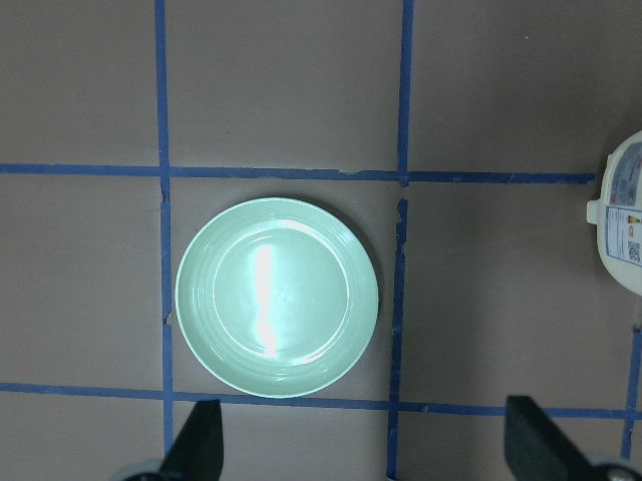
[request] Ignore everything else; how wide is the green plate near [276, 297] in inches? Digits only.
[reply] 8.1
